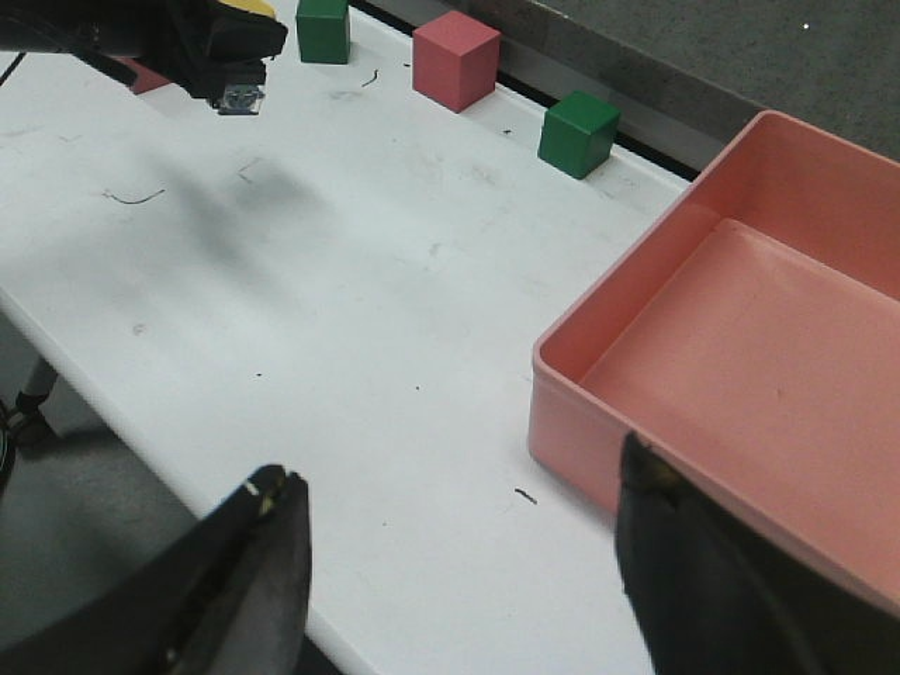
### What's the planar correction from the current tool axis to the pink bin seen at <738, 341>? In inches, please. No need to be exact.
right: 8 / down: 5

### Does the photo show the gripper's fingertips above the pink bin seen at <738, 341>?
no

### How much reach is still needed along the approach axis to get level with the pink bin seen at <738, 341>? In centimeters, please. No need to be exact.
37

